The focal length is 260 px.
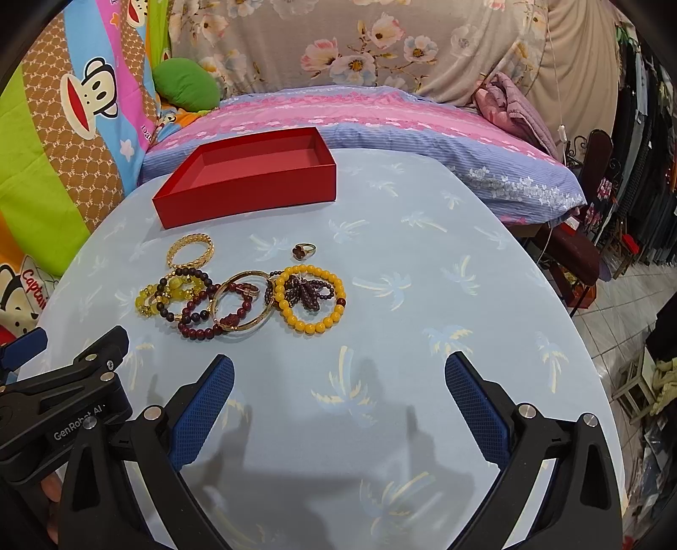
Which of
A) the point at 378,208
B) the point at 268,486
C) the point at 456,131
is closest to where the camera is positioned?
the point at 268,486

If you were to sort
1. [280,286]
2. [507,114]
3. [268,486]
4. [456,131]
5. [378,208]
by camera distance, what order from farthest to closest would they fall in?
[507,114] > [456,131] > [378,208] > [280,286] > [268,486]

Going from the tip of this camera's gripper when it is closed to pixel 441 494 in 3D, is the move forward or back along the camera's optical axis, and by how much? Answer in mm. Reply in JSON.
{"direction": "back", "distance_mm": 19}

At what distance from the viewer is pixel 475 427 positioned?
7.9cm

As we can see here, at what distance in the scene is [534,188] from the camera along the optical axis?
1.648 ft

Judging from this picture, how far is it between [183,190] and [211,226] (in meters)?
0.06

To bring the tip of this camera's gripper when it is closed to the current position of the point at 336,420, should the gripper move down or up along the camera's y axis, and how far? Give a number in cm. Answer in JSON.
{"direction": "down", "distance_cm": 4.8}

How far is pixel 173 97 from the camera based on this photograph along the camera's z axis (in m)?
0.64

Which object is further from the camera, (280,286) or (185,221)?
(185,221)

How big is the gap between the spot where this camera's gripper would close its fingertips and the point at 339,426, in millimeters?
54

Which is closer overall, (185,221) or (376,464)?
(376,464)

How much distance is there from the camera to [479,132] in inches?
25.53

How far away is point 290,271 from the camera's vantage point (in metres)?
0.22

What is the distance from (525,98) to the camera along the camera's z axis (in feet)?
2.29

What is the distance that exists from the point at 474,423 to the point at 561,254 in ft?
3.60

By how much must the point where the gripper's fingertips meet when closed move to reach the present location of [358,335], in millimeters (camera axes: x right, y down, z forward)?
(12, 1, 63)

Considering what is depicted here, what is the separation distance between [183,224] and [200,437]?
303 mm

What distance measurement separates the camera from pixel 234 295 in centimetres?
21.9

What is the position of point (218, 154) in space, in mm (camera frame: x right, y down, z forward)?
(-242, -261, 439)

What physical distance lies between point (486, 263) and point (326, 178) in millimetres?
207

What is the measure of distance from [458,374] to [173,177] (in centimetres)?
42.2

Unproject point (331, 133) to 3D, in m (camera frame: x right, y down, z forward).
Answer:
(-0.019, -0.323, 0.494)

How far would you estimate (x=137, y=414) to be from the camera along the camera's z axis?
0.14 metres

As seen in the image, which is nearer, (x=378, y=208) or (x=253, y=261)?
(x=253, y=261)

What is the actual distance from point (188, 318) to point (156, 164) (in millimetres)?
536

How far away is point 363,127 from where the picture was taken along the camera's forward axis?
1.656 ft

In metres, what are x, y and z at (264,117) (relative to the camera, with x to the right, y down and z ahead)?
(-0.212, -0.470, 0.607)
